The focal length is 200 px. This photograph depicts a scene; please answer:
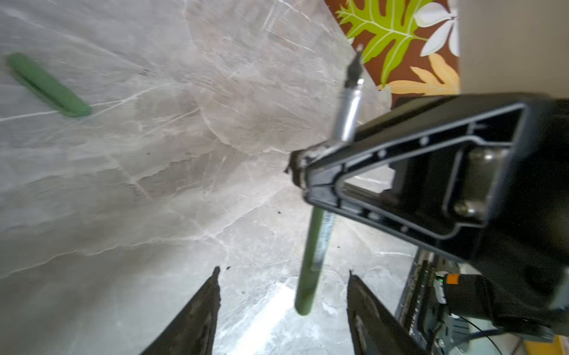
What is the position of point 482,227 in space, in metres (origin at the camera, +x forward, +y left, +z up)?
(0.079, -0.079, -0.020)

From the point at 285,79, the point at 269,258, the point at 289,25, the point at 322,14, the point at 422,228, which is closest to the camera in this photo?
the point at 422,228

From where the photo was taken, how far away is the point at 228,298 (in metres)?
0.190

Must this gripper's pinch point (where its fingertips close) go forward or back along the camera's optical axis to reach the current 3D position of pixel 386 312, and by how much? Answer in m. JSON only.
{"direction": "back", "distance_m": 0.024}

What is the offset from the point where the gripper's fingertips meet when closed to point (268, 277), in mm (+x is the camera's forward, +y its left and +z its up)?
(123, 15, -54)

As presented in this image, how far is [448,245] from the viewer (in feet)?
0.279

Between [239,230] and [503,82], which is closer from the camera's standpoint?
[503,82]

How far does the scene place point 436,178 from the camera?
88 millimetres

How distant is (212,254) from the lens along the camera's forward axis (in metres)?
0.195

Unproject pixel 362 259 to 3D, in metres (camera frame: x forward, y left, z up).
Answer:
(0.301, -0.119, -0.119)

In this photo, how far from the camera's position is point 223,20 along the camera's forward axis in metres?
0.305

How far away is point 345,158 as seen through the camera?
7.8 centimetres

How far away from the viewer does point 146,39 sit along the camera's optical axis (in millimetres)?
229

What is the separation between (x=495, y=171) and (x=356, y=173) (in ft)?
0.159

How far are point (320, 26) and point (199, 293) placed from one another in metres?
0.547

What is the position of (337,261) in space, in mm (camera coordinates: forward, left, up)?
(274, -74, -111)

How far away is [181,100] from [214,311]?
21.5 cm

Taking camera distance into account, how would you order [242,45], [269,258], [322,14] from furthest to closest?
[322,14] → [242,45] → [269,258]

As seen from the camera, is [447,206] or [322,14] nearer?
[447,206]

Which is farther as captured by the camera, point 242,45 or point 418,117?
point 242,45

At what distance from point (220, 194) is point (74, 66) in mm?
172

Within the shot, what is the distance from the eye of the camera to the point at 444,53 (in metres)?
0.455

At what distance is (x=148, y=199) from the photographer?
0.597 ft

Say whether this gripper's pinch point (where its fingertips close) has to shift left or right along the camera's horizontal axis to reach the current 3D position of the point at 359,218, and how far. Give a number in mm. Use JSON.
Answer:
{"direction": "right", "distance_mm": 33}

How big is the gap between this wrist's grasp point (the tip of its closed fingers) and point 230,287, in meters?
0.124

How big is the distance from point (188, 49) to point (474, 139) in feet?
0.978

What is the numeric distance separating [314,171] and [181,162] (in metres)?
0.174
